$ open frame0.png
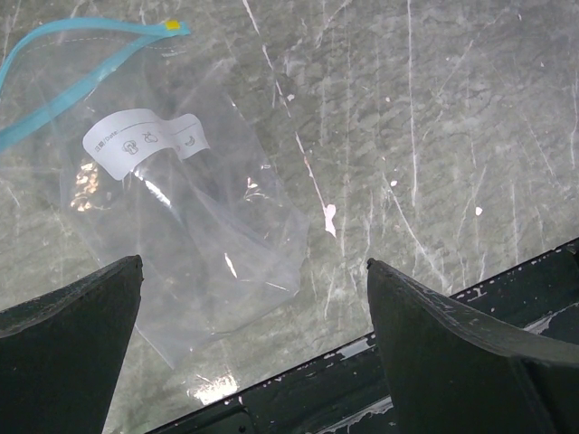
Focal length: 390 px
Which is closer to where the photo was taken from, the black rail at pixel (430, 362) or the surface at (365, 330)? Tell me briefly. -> It looks like the black rail at pixel (430, 362) is nearer.
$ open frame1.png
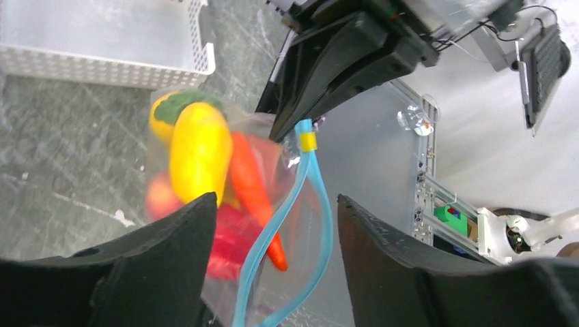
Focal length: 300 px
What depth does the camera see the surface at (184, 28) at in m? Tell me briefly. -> It's 0.580 meters away.
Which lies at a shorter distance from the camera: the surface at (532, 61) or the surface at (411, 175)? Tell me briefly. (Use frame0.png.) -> That would be the surface at (411, 175).
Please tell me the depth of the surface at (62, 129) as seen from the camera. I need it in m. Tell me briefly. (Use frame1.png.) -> It's 0.428 meters away.
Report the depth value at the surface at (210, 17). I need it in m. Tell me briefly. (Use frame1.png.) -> Approximately 0.629 meters.
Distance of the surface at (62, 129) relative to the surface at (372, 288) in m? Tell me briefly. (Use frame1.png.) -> I'd say 0.504 meters.
